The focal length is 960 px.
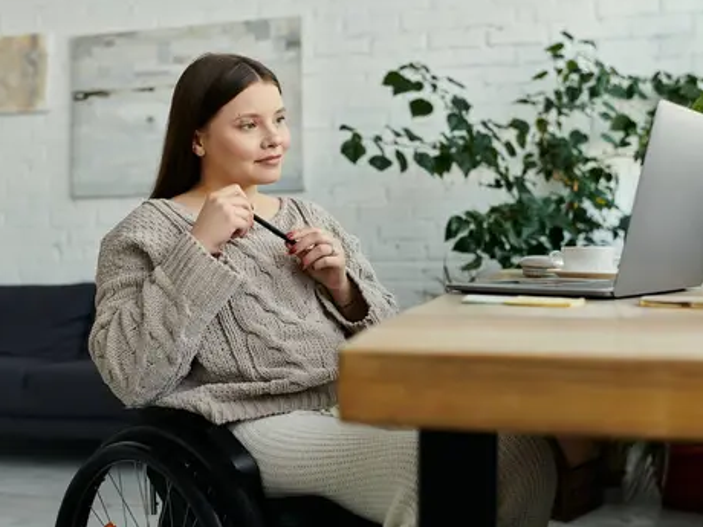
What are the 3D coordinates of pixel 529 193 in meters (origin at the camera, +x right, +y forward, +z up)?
(0.60, 3.23, 0.24)

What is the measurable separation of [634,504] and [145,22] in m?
2.77

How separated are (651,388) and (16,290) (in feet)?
12.9

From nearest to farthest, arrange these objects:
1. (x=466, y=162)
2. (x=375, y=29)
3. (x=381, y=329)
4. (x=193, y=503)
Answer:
1. (x=381, y=329)
2. (x=193, y=503)
3. (x=466, y=162)
4. (x=375, y=29)

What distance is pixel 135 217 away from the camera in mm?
1499

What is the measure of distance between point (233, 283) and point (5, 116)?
3402mm

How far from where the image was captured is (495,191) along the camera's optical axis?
3.75 m

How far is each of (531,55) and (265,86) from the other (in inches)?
90.8

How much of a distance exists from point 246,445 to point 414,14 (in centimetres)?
280

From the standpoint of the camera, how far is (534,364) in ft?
1.74

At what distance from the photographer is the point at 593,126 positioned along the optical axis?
360cm

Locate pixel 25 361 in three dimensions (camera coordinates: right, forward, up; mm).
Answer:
(-1278, 3716, -383)

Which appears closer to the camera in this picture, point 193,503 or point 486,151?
point 193,503

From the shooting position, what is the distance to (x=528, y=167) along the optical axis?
330cm

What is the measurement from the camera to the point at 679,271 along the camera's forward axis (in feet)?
4.13

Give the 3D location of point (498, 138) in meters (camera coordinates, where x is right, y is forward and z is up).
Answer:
(0.52, 3.43, 0.45)

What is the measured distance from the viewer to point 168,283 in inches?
53.6

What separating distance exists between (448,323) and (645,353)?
8.5 inches

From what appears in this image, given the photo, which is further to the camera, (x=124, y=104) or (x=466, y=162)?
(x=124, y=104)

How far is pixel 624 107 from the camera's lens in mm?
3558

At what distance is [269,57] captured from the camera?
3.97 meters

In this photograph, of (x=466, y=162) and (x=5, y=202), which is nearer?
(x=466, y=162)

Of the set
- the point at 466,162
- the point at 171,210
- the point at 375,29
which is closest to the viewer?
the point at 171,210
